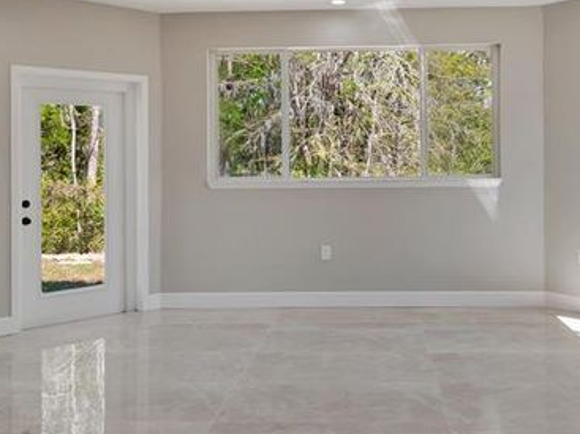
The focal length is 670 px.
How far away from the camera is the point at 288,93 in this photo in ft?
19.2

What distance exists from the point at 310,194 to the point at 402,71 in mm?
1329

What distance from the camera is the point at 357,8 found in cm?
554

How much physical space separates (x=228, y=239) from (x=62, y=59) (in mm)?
1978

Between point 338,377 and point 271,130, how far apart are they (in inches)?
103

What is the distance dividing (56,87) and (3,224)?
113 cm

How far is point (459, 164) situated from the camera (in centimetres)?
567

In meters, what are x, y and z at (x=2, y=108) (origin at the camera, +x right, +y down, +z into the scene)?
(-2.10, -0.82, 5.06)

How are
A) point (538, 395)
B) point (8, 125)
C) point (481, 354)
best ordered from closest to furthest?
1. point (538, 395)
2. point (481, 354)
3. point (8, 125)

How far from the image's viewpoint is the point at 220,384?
12.8 feet

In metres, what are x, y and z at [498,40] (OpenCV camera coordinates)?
(1.77, -1.50, 5.46)

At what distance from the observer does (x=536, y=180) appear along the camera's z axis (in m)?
5.50

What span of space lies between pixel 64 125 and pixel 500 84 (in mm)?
3581

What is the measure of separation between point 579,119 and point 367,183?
181 centimetres

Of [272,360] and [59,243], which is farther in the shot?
[59,243]

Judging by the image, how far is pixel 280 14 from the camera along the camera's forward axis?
567cm

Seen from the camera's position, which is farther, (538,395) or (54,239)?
(54,239)

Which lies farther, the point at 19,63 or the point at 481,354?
the point at 19,63

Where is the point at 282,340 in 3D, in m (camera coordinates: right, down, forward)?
(-0.04, 0.84, 4.79)

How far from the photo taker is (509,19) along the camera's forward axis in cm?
544

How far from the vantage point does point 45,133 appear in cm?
536

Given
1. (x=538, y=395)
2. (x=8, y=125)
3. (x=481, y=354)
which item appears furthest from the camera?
(x=8, y=125)

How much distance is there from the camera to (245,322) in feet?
17.5
